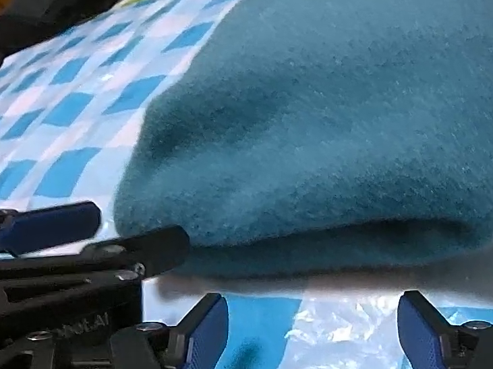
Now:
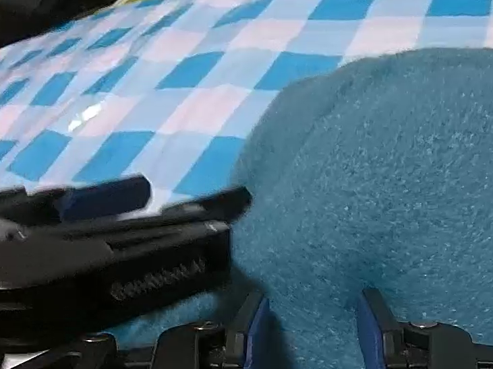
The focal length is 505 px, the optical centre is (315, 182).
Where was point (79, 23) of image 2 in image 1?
[81, 27]
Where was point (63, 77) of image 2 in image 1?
[77, 62]
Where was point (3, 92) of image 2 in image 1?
[21, 83]
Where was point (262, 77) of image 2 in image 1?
hidden
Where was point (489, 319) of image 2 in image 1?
[381, 69]
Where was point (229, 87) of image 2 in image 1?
hidden
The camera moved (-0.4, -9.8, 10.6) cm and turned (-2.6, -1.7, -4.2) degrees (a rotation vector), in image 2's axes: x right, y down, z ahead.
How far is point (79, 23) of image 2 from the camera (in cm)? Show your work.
In image 1: (81, 27)
Lens distortion: too large to triangulate
Depth: about 70.9 cm
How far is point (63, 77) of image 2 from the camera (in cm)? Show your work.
In image 1: (77, 62)
Lens distortion: too large to triangulate
Depth: about 53.4 cm
